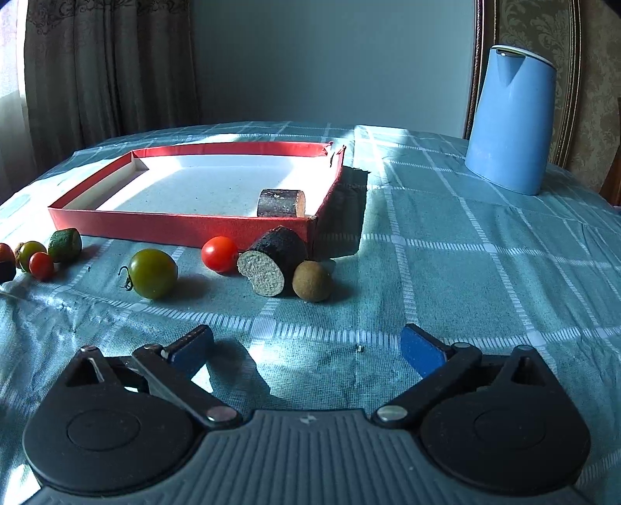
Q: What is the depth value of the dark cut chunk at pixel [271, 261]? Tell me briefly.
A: Around 171 millimetres.
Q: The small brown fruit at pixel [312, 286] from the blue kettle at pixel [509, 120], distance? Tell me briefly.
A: Roughly 394 millimetres.
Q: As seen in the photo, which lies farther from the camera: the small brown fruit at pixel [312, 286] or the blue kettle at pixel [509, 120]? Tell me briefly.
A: The blue kettle.
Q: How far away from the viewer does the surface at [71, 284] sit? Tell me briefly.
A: The camera is 187 millimetres from the surface at [71, 284].
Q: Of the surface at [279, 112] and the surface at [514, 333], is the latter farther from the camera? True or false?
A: False.
